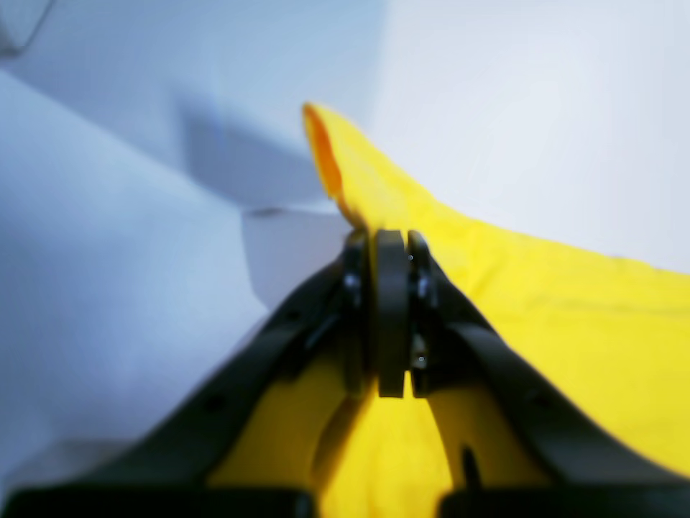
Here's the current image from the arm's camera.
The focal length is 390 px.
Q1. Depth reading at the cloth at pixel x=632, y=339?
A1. Around 187 mm.

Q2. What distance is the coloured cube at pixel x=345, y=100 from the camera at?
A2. No coloured cube in view, so I can't say.

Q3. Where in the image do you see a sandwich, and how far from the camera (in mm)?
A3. I can't spot any sandwich.

